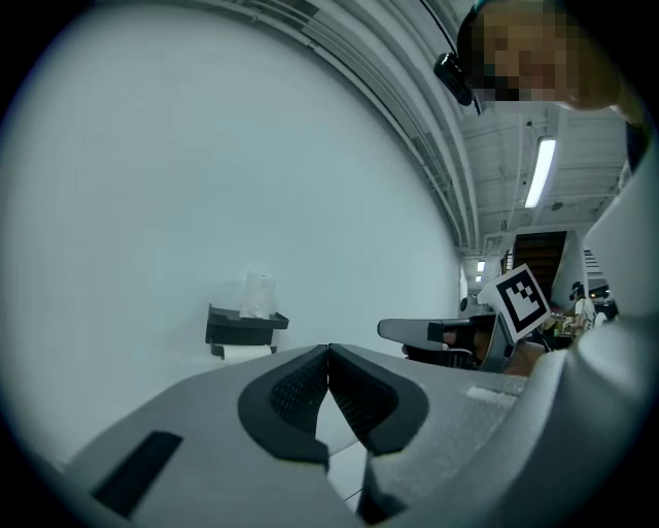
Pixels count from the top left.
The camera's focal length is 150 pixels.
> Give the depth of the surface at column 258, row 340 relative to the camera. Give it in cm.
37.0 cm
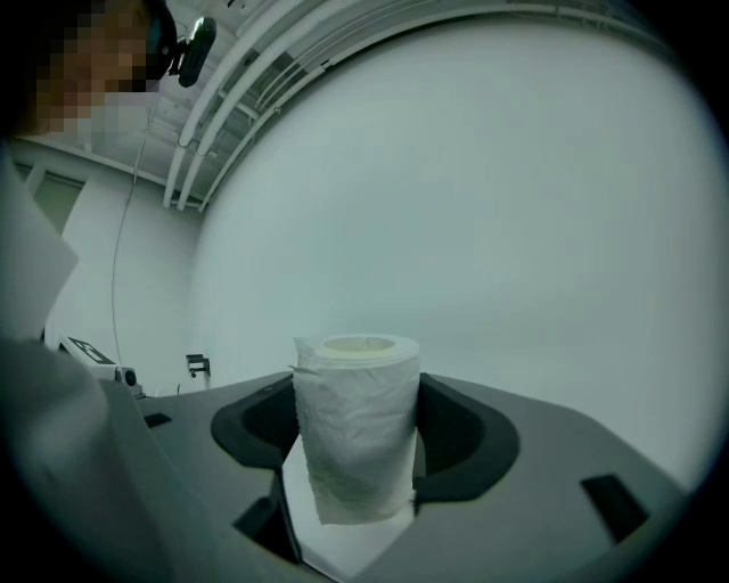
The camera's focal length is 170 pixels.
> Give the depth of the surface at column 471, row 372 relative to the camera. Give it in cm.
18.5 cm
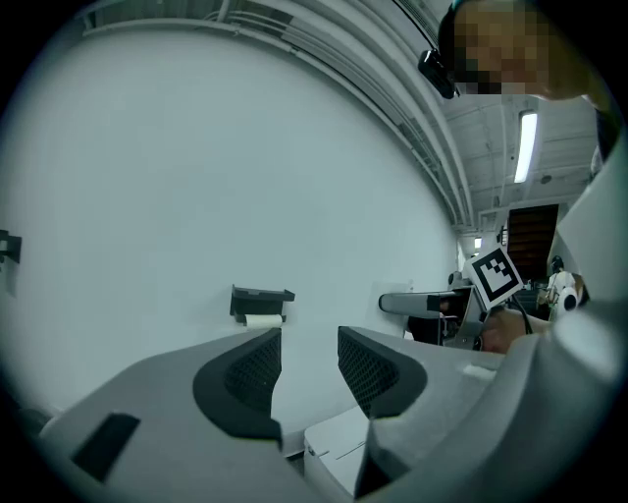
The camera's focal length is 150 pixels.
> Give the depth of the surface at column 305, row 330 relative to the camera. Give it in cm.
55.6 cm
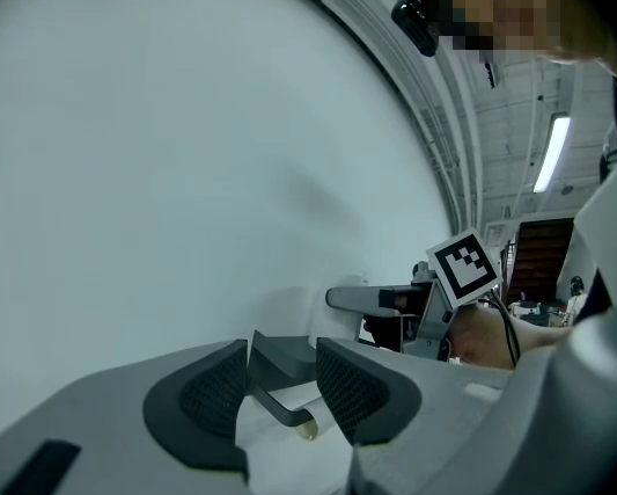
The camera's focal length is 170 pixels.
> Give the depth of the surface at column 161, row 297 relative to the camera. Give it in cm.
14.2 cm
